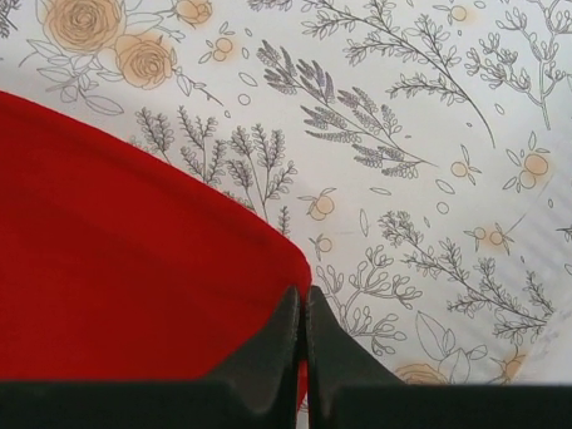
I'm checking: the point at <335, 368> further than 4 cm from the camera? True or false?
True

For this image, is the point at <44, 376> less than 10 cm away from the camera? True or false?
False

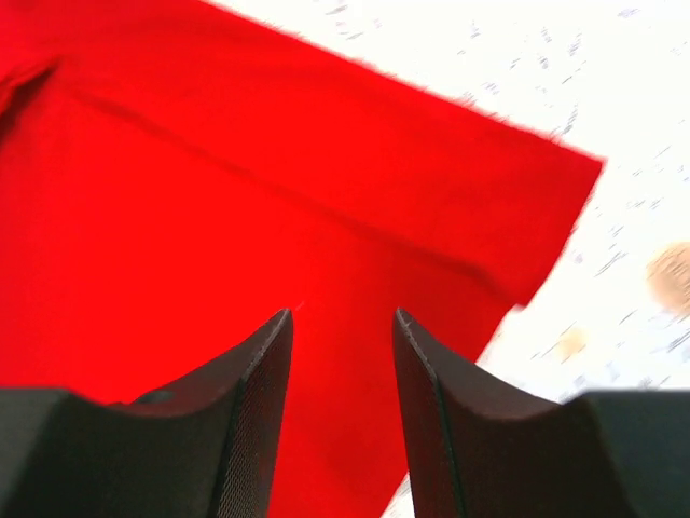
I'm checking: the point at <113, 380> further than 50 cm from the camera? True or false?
False

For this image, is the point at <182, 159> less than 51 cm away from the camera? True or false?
True

